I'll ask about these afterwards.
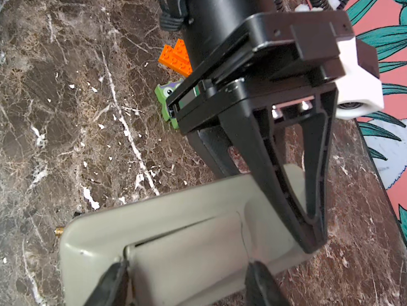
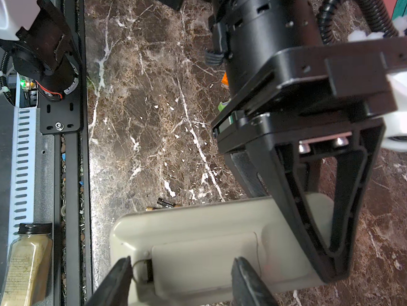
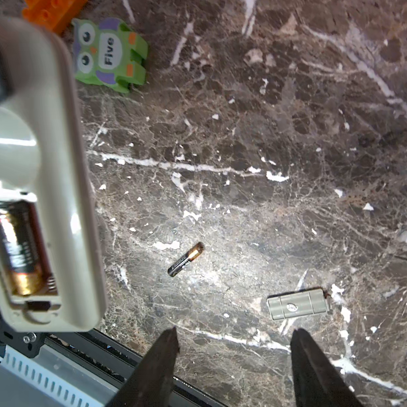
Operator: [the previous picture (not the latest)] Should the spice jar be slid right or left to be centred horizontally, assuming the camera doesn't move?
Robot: Right.
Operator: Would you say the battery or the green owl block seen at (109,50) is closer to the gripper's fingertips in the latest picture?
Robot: The battery.
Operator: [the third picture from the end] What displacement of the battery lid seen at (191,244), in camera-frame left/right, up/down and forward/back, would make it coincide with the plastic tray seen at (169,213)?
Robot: 0.4 in to the left / 0.5 in up / 0.0 in forward.
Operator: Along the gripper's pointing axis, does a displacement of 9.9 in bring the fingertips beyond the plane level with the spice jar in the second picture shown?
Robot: Yes.
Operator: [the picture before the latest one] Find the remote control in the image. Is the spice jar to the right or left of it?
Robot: Left.
